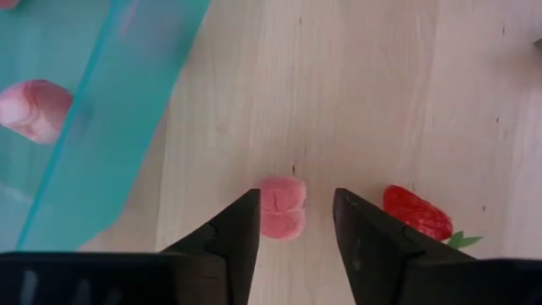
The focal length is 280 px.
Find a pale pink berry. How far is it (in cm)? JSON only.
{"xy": [282, 207], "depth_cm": 12.9}
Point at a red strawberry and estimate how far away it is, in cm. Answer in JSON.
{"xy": [417, 213], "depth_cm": 12.6}
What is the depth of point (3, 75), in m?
0.16
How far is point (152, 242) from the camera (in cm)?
15.7
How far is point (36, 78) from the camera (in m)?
0.16
